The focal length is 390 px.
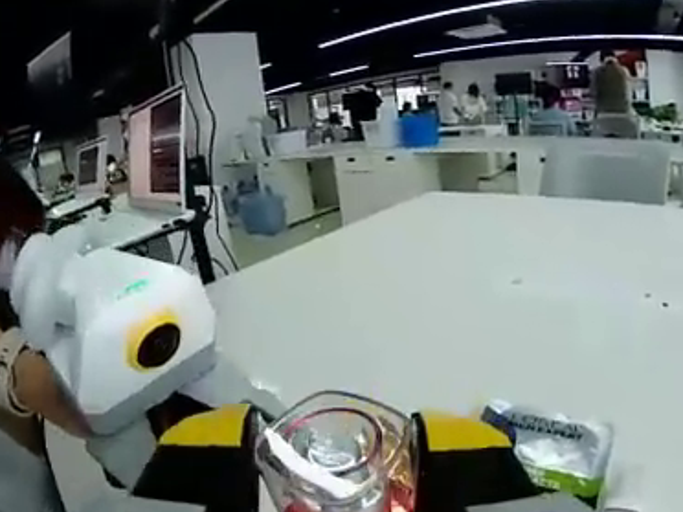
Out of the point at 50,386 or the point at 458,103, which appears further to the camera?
the point at 458,103

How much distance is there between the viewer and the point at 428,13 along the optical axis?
420.8 centimetres

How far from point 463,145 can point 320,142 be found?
2010 mm

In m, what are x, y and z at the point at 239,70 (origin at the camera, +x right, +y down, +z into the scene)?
(-1.308, -2.375, 4.451)

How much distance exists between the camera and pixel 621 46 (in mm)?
3702

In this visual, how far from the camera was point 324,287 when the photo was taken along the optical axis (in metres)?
0.61

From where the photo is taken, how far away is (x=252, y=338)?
0.48m

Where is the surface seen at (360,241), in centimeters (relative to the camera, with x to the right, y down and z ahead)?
(4.0, -3.1, 80.9)

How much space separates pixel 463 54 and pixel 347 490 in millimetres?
6090

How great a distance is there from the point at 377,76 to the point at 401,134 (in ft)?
9.48

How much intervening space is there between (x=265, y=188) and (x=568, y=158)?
3159mm

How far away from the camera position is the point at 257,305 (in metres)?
0.58

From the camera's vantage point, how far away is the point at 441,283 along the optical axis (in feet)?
1.84

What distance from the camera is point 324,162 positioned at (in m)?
3.93

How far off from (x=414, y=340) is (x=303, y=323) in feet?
0.50

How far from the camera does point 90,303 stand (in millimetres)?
118

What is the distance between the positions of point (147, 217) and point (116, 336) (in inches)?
26.18

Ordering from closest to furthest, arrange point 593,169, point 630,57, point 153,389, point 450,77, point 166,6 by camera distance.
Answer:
point 153,389
point 166,6
point 593,169
point 630,57
point 450,77

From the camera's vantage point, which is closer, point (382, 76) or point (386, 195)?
point (386, 195)

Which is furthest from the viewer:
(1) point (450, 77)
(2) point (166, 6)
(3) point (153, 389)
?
(1) point (450, 77)

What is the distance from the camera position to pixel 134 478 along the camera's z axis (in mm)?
127

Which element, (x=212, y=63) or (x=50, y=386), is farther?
(x=212, y=63)

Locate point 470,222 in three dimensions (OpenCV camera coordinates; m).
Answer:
(0.288, -0.072, 0.828)
